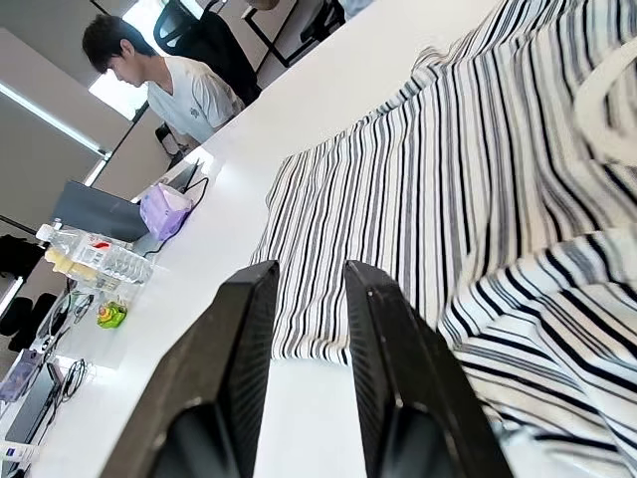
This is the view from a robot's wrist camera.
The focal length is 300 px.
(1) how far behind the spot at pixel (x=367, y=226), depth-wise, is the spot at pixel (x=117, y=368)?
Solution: 10.6 inches.
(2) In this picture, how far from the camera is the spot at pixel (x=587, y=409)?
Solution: 5.2 inches.
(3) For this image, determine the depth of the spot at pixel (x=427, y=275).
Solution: 8.7 inches.
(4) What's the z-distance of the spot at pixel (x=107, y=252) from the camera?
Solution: 25.3 inches.
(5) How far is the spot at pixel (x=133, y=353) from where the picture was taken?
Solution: 21.4 inches.
